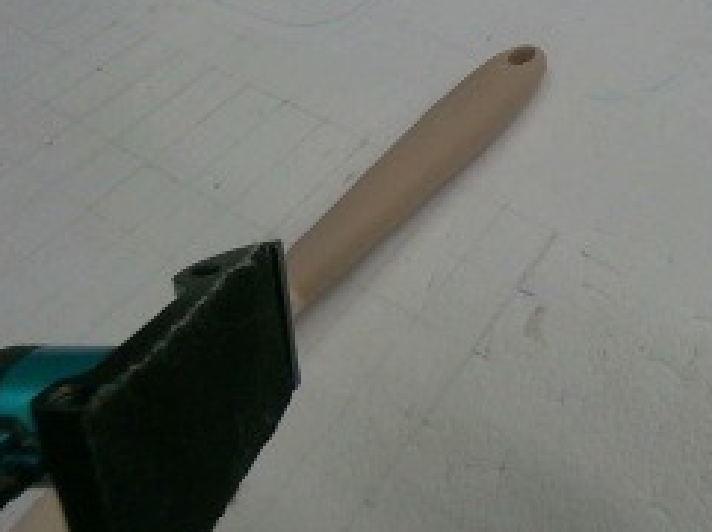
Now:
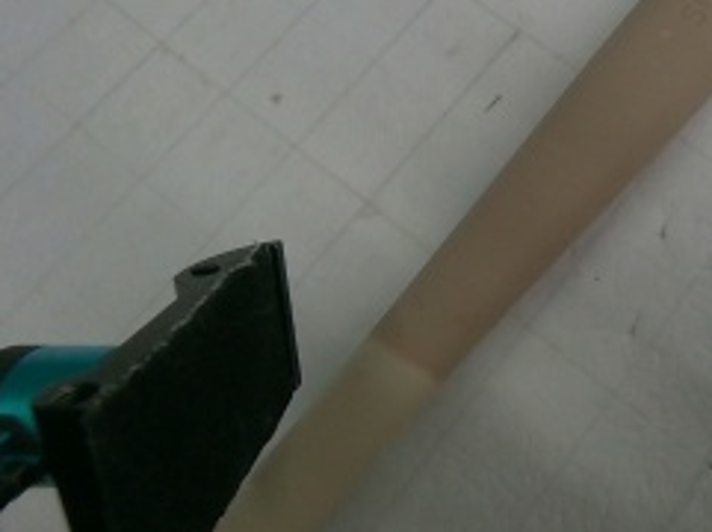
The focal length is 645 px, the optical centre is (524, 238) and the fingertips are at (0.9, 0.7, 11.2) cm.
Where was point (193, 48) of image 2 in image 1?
[167, 164]
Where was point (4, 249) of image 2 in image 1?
[30, 281]
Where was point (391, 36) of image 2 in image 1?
[289, 149]
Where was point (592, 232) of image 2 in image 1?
[404, 235]
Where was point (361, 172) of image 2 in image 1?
[267, 218]
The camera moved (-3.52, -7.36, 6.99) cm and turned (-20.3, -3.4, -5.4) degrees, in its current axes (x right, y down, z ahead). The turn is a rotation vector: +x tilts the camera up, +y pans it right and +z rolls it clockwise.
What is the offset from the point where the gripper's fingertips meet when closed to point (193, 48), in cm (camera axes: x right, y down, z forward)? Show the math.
Same point in image 1: (167, 164)
Lens distortion: small
With the camera's turn undone = (167, 164) rotated by (20.3, 3.4, 5.4) degrees = (197, -118)
Shift in y = -118 − 48 = -166 px
Pixels from centre = -118 − 238 = -356 px
Depth = (focal length × move down − pixels from centre × move ahead) ÷ shift = (645 × (-7.36) − (-356) × 6.99) ÷ (-166) = (-4747.2 − (-2488.44)) ÷ (-166) = -2258.76 ÷ (-166) = 13.6 cm
Right of the camera = (x − centre x) × depth ÷ focal length = (193 − 524) × 13.6 ÷ 645 = -7.0 cm
Down from the camera = (y − centre y) × depth ÷ focal length = (48 − 238) × 13.6 ÷ 645 = -4.0 cm
From the fingertips = (right, down, depth) − fingertips = (-7.0, -4.0, 13.6) − (0.9, 0.7, 11.2) = (-7.9, -4.7, 2.4) cm
Between the fingers? no
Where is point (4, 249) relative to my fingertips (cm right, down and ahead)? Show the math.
Same point in image 1: (30, 281)
Lens distortion: small
With the camera's turn undone = (30, 281) rotated by (20.3, 3.4, 5.4) degrees = (74, 4)
Shift in y = 4 − 249 = -245 px
Pixels from centre = 4 − 238 = -234 px
Depth = (focal length × move down − pixels from centre × move ahead) ÷ shift = (645 × (-7.36) − (-234) × 6.99) ÷ (-245) = (-4747.2 − (-1635.66)) ÷ (-245) = -3111.54 ÷ (-245) = 12.7 cm
Right of the camera ≈ -10.4 cm
Down from the camera ≈ 0.2 cm
From the fingertips = (right, down, depth) − fingertips = (-10.4, 0.2, 12.7) − (0.9, 0.7, 11.2) = (-11.3, -0.5, 1.5) cm
Between the fingers? no
